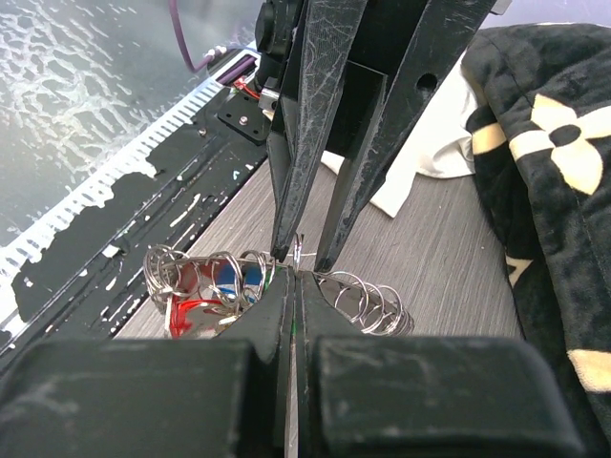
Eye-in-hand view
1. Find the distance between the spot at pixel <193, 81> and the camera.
About 0.49 meters from the camera.
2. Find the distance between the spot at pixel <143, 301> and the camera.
About 0.35 meters from the camera.
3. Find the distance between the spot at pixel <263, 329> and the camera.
About 0.09 meters from the camera.
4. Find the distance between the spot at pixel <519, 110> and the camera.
About 0.45 meters from the camera.
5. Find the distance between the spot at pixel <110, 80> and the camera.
About 0.46 meters from the camera.
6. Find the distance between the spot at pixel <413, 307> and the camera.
About 0.41 meters from the camera.
